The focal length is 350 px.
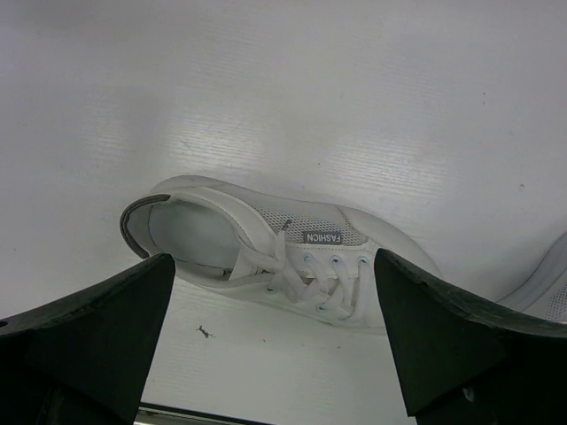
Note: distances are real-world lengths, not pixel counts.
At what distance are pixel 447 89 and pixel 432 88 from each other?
0.012 m

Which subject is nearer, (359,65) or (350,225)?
(350,225)

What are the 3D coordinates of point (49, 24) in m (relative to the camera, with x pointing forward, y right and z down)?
(0.282, -0.192, -0.156)

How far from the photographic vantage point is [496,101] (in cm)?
28.2

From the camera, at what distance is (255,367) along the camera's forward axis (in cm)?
29.8

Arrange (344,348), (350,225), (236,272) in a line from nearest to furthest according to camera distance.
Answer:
(236,272) < (350,225) < (344,348)

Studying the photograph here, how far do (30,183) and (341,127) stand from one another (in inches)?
10.37

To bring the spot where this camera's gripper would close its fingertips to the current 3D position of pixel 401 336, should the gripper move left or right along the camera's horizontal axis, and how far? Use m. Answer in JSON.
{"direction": "right", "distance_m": 0.044}

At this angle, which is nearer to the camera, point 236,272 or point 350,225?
point 236,272

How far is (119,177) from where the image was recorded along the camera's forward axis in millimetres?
289

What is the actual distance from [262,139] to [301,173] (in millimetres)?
42

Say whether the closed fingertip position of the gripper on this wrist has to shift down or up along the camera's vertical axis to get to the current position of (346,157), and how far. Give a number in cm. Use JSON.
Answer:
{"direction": "up", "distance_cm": 6.6}

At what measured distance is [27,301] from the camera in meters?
0.297

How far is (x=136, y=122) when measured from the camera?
0.286 m

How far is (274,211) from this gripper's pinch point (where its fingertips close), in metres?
0.088

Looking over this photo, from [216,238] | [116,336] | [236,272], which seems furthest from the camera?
[216,238]

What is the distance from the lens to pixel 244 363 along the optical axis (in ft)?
0.977

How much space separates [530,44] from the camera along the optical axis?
279mm

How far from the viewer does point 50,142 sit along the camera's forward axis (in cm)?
28.8

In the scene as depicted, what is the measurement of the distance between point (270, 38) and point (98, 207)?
0.652ft

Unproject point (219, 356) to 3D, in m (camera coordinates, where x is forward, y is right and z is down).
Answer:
(0.298, -0.056, 0.121)

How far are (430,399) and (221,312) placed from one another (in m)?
0.224

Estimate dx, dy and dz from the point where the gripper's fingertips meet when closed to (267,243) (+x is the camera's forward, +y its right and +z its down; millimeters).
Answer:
(68, -6, -2)

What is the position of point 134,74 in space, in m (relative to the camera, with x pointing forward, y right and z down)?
(0.284, -0.123, -0.115)

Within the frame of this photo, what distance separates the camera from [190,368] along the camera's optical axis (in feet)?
0.980

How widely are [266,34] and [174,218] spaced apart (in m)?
0.164

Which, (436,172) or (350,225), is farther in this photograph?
(436,172)
